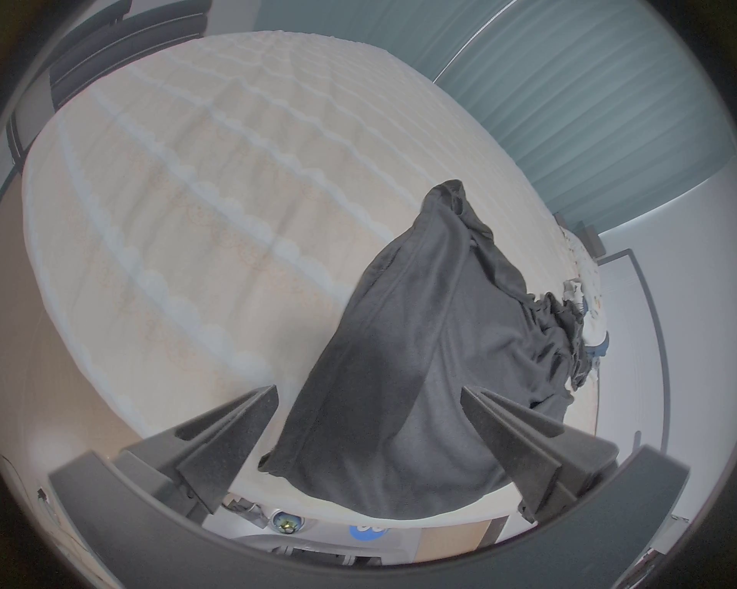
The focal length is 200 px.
In camera coordinates, the surface at (x=362, y=212) has a depth of 17.6cm.
By my estimate, the surface at (x=323, y=462) is 9.7cm from the camera.
The real-world distance between the surface at (x=362, y=212) and the surface at (x=532, y=291) is approximately 37.6cm.
A string stretched from the surface at (x=516, y=175) to the surface at (x=284, y=293) would measure 104.5cm.
